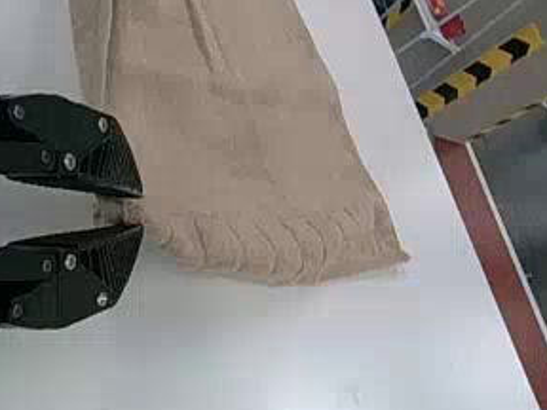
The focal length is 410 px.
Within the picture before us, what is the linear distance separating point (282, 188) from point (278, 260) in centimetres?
7.5

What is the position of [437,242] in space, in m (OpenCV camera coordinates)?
(0.207, 0.047, 0.514)

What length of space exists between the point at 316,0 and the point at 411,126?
223 mm

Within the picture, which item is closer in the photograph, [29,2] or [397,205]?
[29,2]

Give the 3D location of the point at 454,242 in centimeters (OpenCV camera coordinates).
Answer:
(24.0, 4.9, 54.0)

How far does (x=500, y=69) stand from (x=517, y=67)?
0.117 m

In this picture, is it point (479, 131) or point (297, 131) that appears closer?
point (297, 131)

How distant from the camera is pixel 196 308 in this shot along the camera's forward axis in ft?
0.958

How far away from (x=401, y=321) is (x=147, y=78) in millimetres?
330

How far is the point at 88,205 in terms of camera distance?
28.0 centimetres

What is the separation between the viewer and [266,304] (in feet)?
1.077

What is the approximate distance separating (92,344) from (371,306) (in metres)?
0.254

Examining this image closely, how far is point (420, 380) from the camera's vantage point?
0.395m

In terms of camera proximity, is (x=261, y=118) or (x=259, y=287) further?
(x=261, y=118)

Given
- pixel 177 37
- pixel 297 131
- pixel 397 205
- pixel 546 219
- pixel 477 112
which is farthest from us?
pixel 546 219

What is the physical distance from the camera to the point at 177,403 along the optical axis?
26.0 centimetres

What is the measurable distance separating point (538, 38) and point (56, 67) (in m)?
2.229

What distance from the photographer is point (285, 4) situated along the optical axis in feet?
1.656

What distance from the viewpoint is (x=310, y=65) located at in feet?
1.595

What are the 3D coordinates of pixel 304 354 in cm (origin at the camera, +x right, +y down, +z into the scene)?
(2.5, 12.0, 33.0)

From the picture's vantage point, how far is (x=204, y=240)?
0.306m

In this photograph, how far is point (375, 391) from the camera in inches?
14.05

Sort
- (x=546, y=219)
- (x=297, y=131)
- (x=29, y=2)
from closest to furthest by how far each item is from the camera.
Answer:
(x=29, y=2) → (x=297, y=131) → (x=546, y=219)
